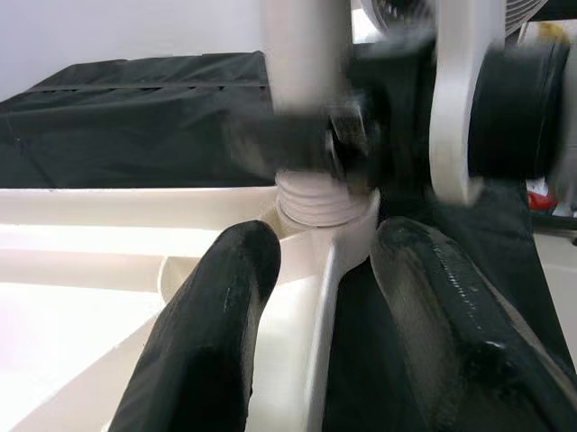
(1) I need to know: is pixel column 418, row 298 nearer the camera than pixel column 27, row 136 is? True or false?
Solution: True.
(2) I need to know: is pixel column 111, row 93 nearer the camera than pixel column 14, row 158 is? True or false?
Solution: False.
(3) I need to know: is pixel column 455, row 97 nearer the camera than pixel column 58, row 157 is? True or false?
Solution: True.
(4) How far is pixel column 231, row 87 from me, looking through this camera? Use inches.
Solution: 15.8 inches.
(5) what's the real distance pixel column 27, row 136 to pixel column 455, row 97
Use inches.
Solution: 16.1 inches.
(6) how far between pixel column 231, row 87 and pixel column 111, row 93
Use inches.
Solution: 6.1 inches.
